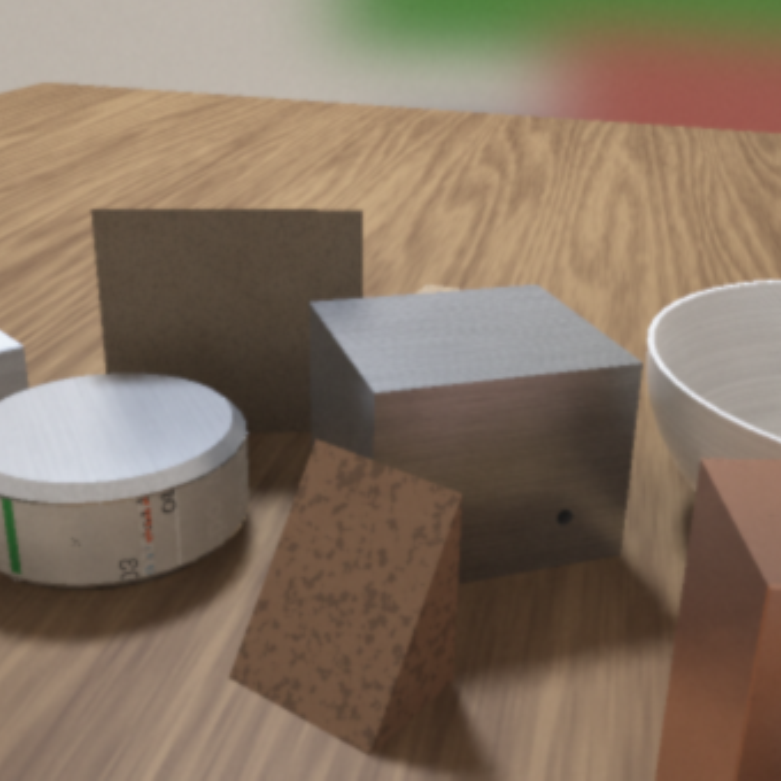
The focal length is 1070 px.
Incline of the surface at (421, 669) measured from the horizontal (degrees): 90
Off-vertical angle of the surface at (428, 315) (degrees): 90
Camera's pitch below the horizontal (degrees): 24
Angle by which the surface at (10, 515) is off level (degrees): 90
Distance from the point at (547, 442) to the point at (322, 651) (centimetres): 9
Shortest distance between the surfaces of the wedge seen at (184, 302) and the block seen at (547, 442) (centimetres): 3
